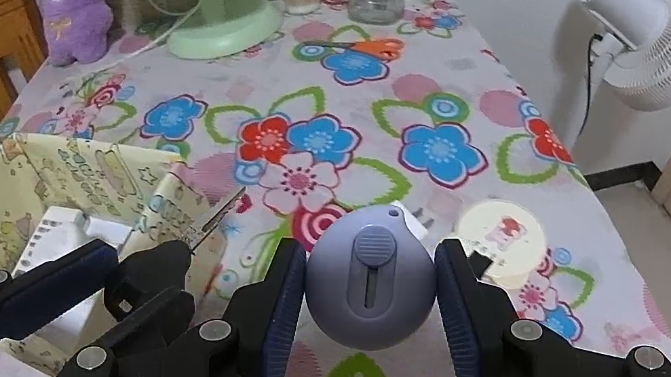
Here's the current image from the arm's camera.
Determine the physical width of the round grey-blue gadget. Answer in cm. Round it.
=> About 4cm across.
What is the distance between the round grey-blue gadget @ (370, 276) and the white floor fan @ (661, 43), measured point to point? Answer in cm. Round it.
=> Approximately 70cm.
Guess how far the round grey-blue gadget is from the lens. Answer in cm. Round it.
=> Around 11cm.
